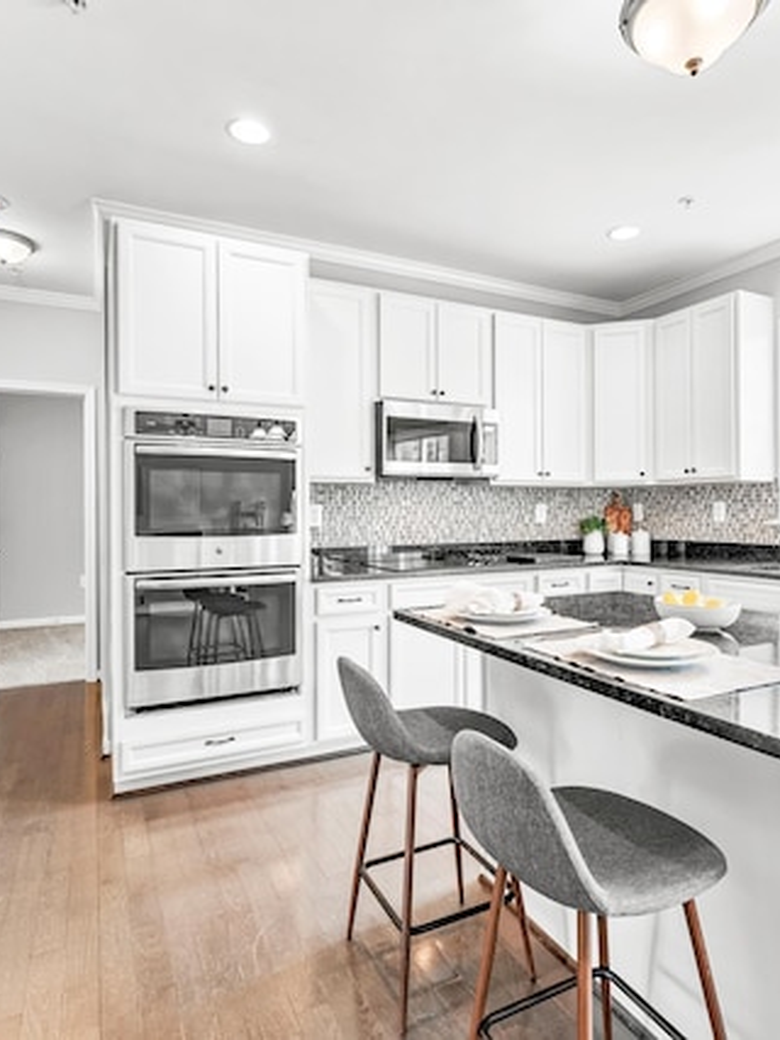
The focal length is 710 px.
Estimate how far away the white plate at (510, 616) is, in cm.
184.4
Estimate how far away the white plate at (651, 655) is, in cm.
138.5
